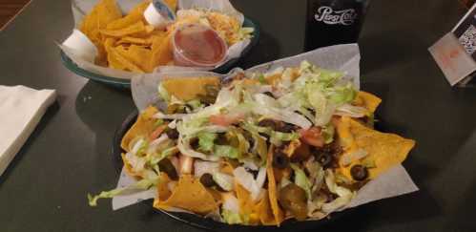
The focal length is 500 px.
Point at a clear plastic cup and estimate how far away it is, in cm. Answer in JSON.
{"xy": [197, 46], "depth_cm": 59.9}
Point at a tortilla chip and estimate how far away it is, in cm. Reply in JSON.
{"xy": [273, 189], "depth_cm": 41.1}
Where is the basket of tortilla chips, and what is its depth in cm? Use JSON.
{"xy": [260, 147], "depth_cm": 42.8}
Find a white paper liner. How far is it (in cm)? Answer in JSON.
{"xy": [319, 58], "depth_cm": 54.1}
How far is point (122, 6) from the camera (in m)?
0.68
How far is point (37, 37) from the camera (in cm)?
69.7
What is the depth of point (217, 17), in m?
0.66
